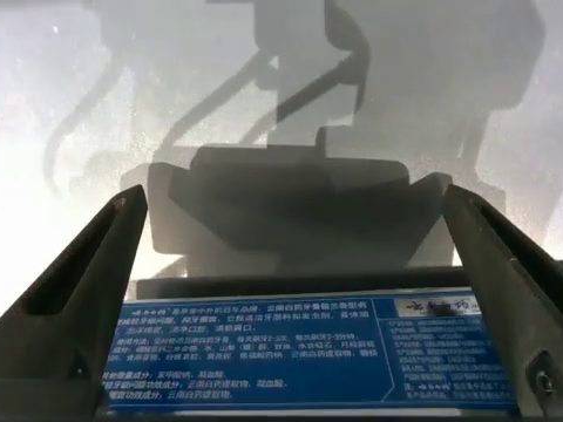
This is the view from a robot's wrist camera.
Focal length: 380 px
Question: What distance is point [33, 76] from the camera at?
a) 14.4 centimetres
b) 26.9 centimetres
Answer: a

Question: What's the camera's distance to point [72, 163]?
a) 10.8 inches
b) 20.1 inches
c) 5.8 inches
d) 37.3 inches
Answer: c

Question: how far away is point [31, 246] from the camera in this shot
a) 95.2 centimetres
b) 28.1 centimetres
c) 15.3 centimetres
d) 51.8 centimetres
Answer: c

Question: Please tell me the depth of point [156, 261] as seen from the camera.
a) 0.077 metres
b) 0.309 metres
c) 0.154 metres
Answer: c

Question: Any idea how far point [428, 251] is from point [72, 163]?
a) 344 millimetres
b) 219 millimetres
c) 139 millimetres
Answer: c

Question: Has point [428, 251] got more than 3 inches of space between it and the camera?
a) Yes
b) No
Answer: a

